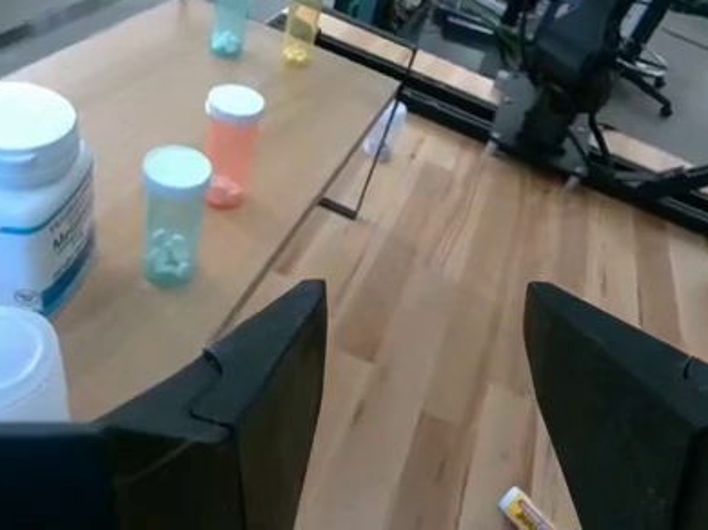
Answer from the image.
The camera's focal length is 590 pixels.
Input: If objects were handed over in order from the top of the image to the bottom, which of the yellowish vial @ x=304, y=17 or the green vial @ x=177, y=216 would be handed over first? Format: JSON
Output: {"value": "the yellowish vial"}
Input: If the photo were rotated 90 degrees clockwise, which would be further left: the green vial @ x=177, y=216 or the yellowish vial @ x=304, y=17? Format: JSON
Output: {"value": "the green vial"}
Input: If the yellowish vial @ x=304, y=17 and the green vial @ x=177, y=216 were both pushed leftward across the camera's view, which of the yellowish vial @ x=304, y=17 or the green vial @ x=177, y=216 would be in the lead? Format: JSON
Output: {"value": "the green vial"}
